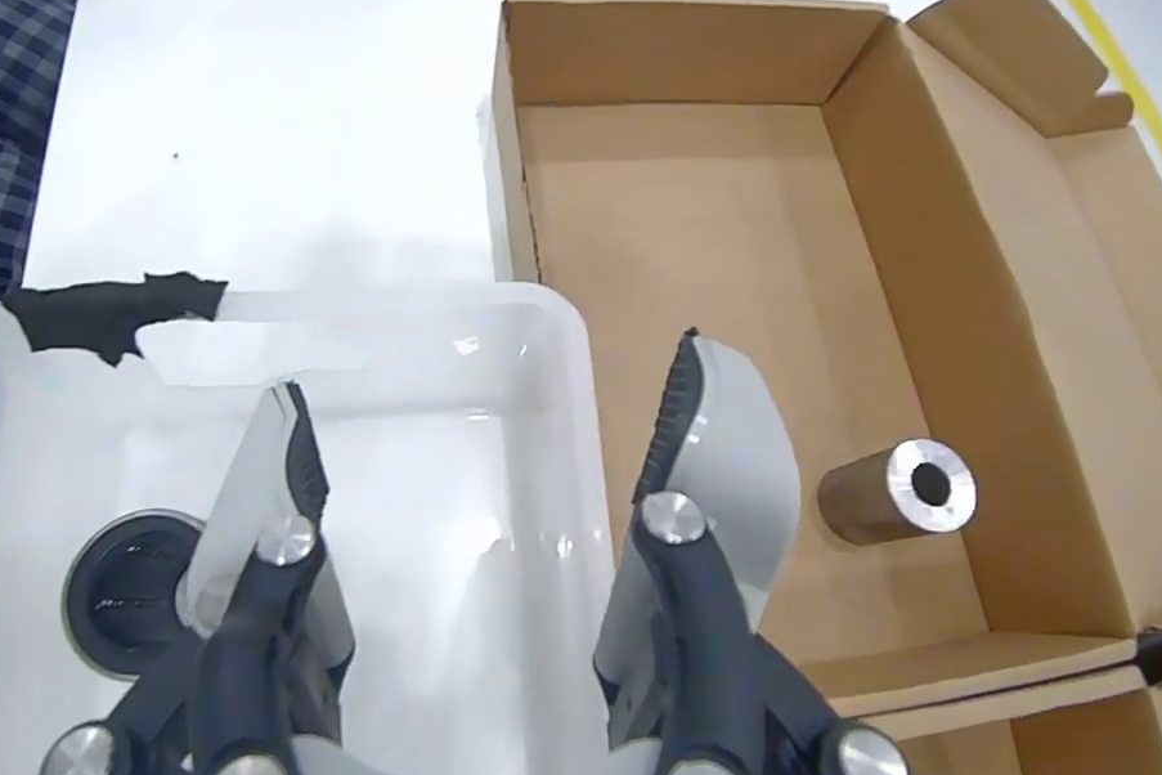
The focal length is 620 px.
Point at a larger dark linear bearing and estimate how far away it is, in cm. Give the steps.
Position in the image: (122, 617)
Edges: (125, 676), (135, 514)
Span in pixels = sqrt((135 - 125)**2 + (676 - 514)**2) = 162 px
Actual span ~ 4.9 cm
Depth = focal length * actual span / span in pixels = 620 * 4.9 / 162 = 18.8 cm
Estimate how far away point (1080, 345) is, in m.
0.275
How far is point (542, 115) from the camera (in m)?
0.347
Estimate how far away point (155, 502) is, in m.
0.263
